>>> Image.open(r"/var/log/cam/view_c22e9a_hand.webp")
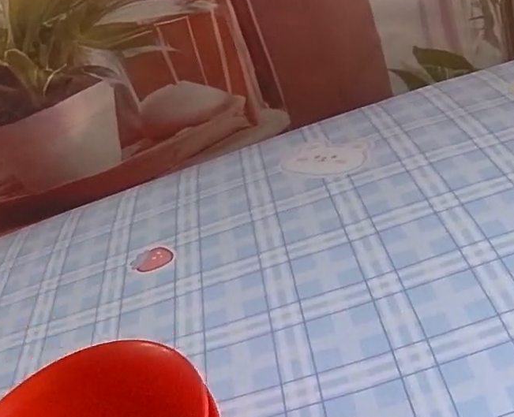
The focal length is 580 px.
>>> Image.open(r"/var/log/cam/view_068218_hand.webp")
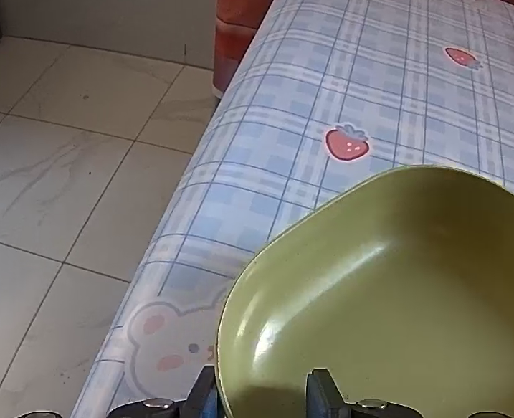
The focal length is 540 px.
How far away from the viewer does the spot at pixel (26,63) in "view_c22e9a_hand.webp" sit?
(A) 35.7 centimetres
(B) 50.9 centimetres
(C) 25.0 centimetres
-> B
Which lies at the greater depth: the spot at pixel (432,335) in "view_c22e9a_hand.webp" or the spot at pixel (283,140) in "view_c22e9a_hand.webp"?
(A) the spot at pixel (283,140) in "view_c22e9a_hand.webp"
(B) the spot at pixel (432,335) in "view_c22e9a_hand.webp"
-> A
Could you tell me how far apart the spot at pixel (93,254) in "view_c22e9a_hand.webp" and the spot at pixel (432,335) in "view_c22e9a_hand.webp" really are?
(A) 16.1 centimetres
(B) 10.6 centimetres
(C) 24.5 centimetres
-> C
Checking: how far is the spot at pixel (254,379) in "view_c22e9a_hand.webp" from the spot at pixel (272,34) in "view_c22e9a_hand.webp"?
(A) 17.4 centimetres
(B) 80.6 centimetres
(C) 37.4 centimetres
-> C
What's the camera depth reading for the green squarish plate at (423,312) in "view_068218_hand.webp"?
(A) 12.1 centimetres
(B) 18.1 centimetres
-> B
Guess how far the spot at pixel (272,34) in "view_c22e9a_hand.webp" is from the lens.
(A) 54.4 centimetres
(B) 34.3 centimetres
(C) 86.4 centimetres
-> A
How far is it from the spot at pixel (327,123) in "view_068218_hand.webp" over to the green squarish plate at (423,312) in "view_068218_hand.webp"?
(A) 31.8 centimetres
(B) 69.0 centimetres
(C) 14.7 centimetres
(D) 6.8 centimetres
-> C
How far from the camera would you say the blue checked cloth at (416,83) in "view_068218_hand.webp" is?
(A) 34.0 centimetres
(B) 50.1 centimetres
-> A
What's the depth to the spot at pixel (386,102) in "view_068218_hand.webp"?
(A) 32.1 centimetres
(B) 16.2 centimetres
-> A
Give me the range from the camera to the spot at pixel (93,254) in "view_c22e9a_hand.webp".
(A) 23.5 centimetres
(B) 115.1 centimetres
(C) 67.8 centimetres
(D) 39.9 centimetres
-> D
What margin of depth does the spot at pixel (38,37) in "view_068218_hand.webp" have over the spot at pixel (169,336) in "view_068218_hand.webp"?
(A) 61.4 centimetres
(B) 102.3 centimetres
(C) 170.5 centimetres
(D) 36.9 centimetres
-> B
